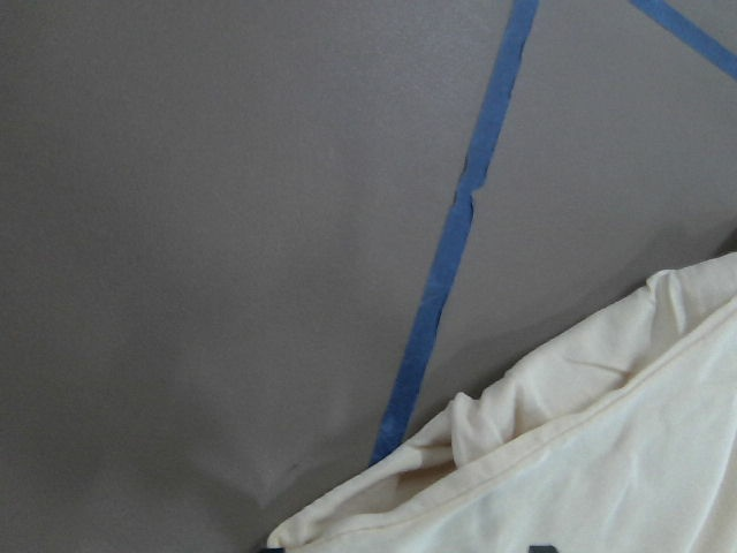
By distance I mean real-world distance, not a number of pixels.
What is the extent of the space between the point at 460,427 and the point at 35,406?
11.9cm

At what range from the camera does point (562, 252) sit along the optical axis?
19.9 cm

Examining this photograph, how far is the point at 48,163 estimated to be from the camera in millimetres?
136

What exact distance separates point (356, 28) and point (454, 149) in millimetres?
49

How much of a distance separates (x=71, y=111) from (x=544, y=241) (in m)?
0.155

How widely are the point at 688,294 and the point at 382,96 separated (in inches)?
5.67

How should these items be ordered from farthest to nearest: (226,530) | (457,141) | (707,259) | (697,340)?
(707,259)
(697,340)
(457,141)
(226,530)

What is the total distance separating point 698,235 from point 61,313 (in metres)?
0.237

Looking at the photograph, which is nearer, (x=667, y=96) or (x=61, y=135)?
(x=61, y=135)

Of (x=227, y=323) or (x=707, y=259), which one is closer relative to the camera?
(x=227, y=323)

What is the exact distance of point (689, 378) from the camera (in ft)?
0.665

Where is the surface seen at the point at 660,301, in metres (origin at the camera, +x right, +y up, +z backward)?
(0.113, -0.008, -0.207)

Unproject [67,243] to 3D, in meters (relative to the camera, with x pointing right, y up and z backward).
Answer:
(-0.078, 0.009, -0.138)

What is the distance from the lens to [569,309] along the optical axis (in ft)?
0.659

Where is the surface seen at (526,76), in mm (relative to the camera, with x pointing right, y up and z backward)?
(56, 73, -191)

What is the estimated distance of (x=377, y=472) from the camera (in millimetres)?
161

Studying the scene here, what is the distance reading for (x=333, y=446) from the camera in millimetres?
166

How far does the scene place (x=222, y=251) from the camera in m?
0.153

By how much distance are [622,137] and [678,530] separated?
153 millimetres

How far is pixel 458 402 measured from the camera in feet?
0.561

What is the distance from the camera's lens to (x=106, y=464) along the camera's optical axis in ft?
0.463

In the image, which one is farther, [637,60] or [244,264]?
[637,60]

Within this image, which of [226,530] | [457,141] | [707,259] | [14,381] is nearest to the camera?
[14,381]
